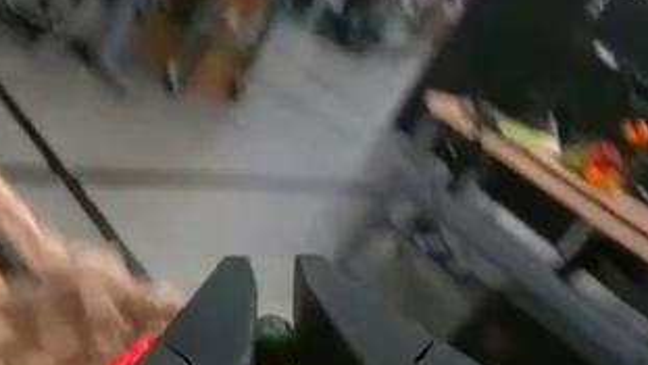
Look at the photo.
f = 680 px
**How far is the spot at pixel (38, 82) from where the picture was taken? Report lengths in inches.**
107.4 in

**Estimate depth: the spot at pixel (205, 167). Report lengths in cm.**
292.3 cm

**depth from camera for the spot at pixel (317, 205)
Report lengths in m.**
3.240 m

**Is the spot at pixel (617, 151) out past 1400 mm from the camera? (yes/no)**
yes

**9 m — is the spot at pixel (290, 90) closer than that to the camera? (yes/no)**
yes

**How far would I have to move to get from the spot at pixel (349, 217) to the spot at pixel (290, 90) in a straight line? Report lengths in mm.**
1611 mm

